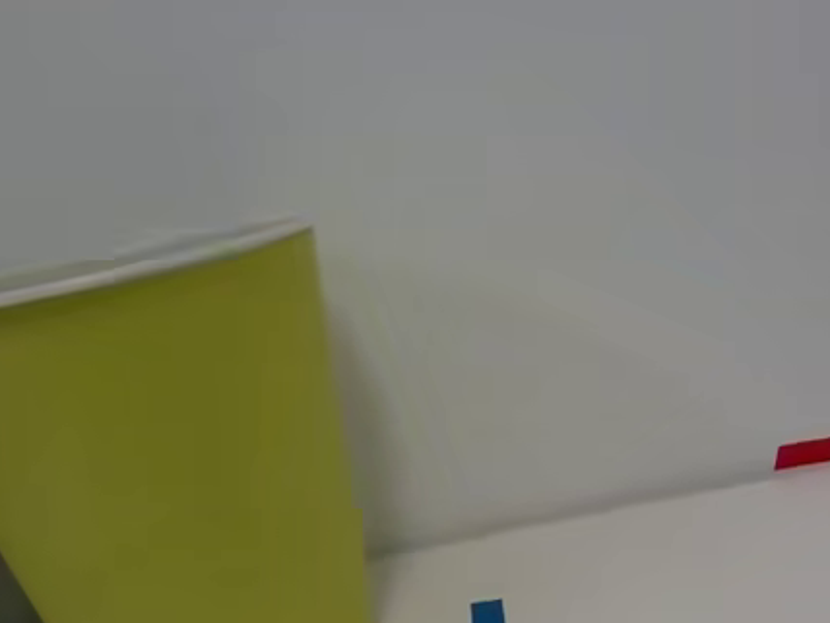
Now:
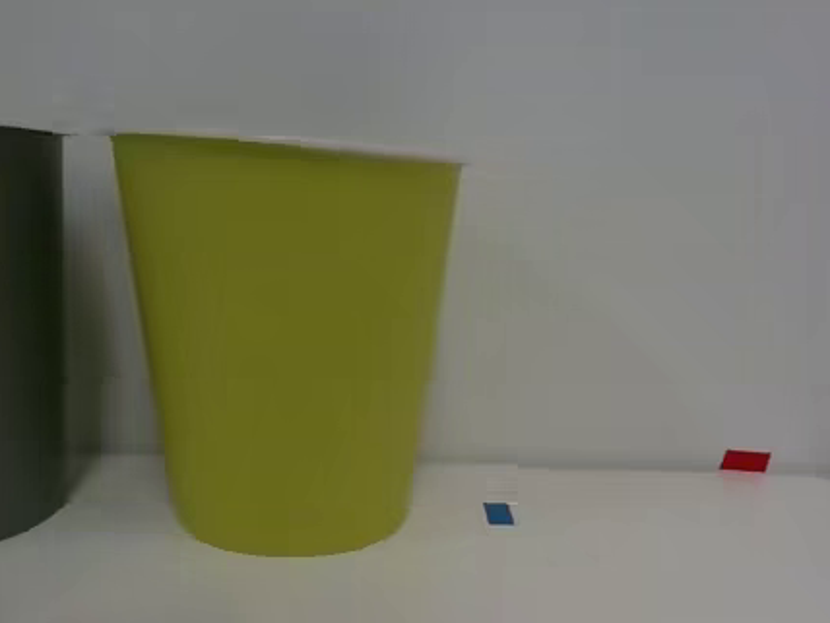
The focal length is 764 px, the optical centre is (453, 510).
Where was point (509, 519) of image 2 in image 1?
[499, 621]
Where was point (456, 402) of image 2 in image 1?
[424, 476]
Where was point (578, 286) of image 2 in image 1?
[531, 306]
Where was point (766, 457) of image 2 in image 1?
out of view
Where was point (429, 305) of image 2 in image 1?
[307, 419]
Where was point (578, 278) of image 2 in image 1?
[528, 297]
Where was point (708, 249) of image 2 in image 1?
[685, 215]
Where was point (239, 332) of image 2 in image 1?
[62, 534]
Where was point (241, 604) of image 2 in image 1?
out of view
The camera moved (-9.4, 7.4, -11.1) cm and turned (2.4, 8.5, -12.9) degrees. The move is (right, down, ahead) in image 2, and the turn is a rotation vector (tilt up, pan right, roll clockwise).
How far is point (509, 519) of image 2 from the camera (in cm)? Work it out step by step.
Match in image 1: (499, 621)
Lens distortion: small
Corrected for the turn = (499, 621) rotated by (-2.4, -8.5, 12.9) degrees = (356, 649)
Parallax in x = 356 - 509 = -153 px
Pixels from centre = 356 - 453 = -97 px
Depth = (focal length × move right - pixels from centre × move ahead) / parallax = (764 × (-9.4) - (-97) × (-11.1)) / (-153) = (-7181.6 - 1076.7) / (-153) = -8258.3 / (-153) = 54.0 cm
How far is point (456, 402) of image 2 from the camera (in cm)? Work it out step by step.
Match in image 1: (424, 476)
Lens distortion: small
Corrected for the turn = (424, 476) rotated by (-2.4, -8.5, 12.9) degrees = (315, 489)
Parallax in x = 315 - 456 = -141 px
Pixels from centre = 315 - 453 = -138 px
Depth = (focal length × move right - pixels from centre × move ahead) / parallax = (764 × (-9.4) - (-138) × (-11.1)) / (-141) = (-7181.6 - 1531.8) / (-141) = -8713.4 / (-141) = 61.8 cm
